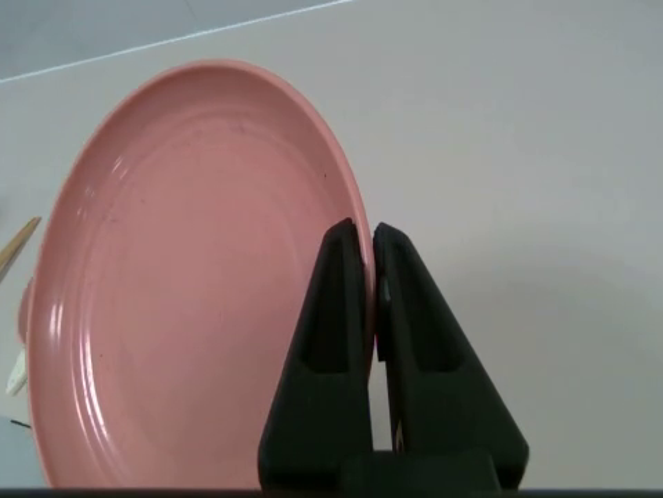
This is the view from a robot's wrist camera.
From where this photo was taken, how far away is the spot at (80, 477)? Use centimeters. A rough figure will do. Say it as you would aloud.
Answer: seventeen centimetres
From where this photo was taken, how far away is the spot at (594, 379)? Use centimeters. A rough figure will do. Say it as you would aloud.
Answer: twenty-five centimetres
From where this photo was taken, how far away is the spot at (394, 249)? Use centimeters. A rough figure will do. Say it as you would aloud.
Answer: eleven centimetres
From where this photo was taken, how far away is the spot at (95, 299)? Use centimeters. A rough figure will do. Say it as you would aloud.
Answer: nineteen centimetres
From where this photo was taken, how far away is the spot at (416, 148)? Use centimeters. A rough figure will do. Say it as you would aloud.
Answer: forty centimetres
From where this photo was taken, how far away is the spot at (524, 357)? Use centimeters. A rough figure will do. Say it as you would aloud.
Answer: twenty-seven centimetres
